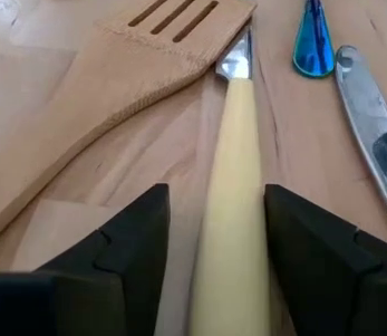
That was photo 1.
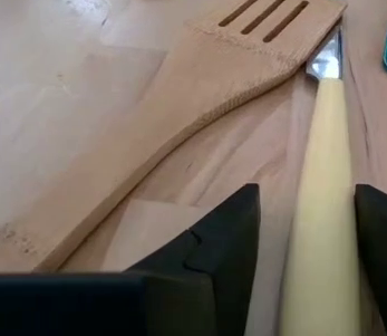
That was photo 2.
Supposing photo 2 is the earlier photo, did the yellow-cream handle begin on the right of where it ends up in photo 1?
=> Yes
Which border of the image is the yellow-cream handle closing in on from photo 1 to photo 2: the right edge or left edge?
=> Right edge
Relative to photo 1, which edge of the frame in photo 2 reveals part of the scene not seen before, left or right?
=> Left
